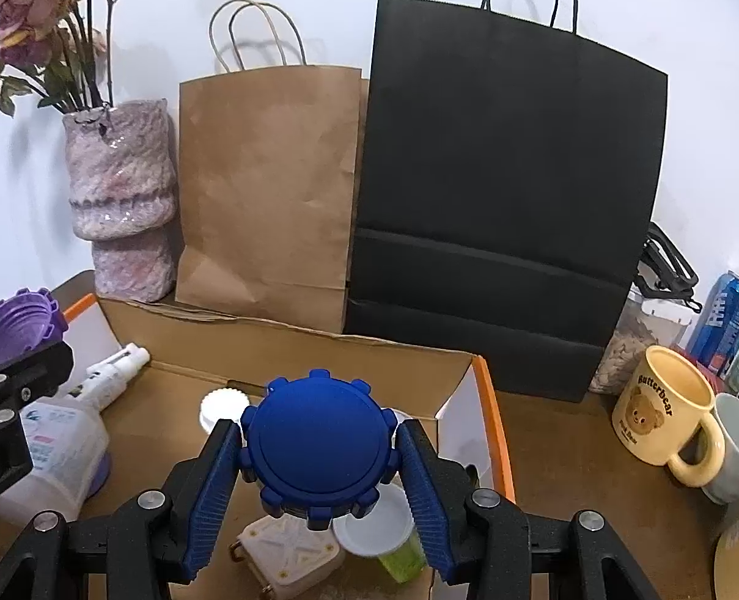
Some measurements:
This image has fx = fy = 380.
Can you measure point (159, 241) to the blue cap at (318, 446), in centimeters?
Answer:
37.5 cm
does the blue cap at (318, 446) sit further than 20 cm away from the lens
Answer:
No
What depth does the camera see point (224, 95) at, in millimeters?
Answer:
314 mm
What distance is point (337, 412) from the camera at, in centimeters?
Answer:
11.2 cm
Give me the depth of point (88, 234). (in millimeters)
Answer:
308 mm
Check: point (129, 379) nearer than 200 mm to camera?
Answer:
No
